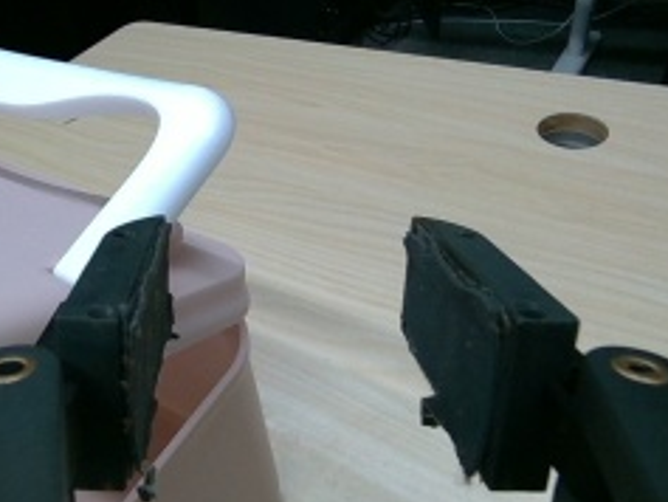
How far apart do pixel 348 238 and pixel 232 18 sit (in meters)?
1.512

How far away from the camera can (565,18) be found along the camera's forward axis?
1933mm

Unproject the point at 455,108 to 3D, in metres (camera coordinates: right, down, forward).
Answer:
(0.101, -0.122, 0.542)

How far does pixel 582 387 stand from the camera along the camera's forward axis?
0.074m

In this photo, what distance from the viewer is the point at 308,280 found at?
407 millimetres

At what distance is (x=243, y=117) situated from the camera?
1.842ft

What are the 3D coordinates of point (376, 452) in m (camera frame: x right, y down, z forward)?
(0.020, 0.102, 0.321)

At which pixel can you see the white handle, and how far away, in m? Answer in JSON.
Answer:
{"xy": [105, 100], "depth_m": 0.188}

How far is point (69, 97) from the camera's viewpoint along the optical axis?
190 mm

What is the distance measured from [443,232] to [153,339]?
0.047 m

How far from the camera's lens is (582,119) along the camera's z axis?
0.519 meters

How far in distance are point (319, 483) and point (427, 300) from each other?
0.240m

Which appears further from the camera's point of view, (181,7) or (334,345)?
(181,7)

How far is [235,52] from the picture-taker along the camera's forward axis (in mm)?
660

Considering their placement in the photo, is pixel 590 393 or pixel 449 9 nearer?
pixel 590 393

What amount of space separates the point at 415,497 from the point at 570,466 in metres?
0.246

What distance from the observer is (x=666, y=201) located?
43.9 cm

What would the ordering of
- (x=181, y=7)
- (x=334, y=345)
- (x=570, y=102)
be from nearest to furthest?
(x=334, y=345) → (x=570, y=102) → (x=181, y=7)
